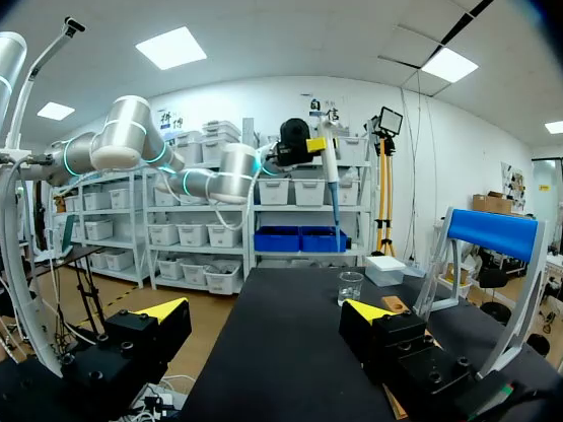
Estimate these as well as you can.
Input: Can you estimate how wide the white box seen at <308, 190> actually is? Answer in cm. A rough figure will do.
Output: 24 centimeters
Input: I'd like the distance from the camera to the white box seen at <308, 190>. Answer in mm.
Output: 1811 millimeters
